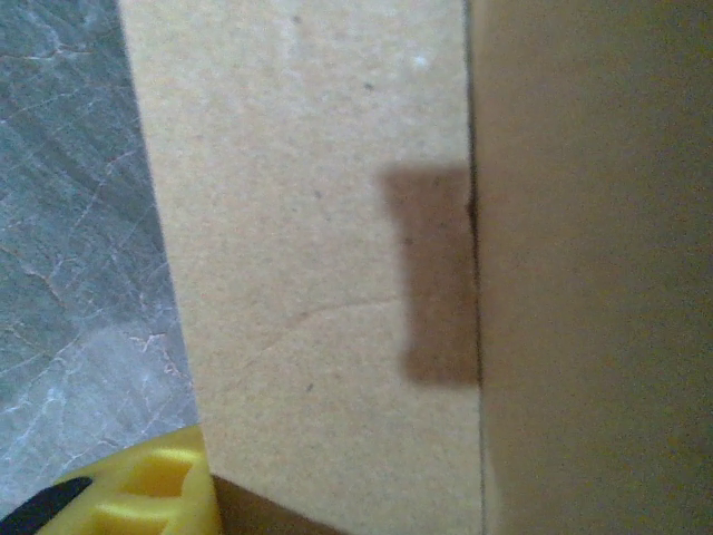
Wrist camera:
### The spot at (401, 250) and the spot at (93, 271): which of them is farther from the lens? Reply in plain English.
That's the spot at (93, 271).

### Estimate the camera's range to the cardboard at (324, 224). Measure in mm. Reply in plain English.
The cardboard at (324, 224) sits about 53 mm away.

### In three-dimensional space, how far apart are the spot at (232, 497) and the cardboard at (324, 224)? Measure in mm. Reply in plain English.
I'd say 43 mm.

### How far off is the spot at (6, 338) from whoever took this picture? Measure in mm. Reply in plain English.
The camera is 142 mm from the spot at (6, 338).

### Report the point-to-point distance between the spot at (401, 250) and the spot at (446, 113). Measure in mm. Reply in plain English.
Just about 16 mm.

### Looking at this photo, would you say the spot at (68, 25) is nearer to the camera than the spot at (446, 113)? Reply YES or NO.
NO

